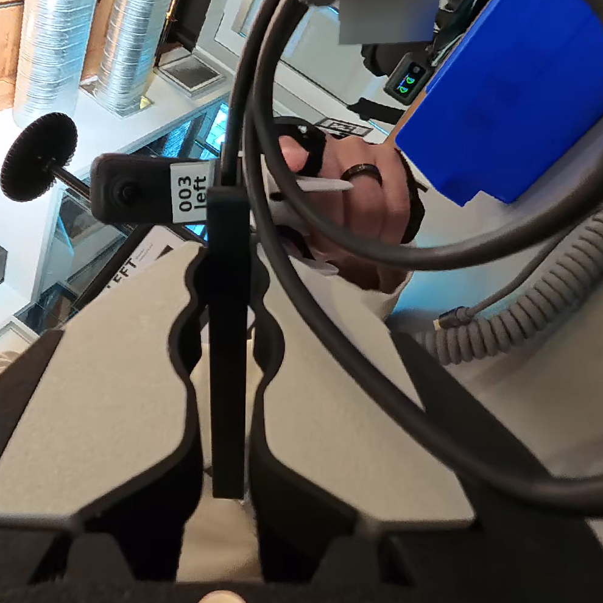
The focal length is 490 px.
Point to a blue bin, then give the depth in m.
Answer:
(561, 80), 0.348 m

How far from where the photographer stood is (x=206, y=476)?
0.412 m

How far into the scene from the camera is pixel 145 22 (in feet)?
11.282

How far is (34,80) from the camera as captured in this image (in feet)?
9.791

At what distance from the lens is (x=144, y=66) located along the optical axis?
147.70 inches

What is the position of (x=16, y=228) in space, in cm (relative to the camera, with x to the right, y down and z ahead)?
(-222.4, -57.7, 342.9)

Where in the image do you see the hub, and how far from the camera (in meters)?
(227, 334), 0.128 meters

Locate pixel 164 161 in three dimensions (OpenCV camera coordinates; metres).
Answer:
(-0.094, -0.093, 0.305)

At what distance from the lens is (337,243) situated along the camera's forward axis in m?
0.099

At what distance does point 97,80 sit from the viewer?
12.345ft

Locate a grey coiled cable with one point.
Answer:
(561,289)

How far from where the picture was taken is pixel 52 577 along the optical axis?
0.057 m

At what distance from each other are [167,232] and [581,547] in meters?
0.898

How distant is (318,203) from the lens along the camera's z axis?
0.272 metres
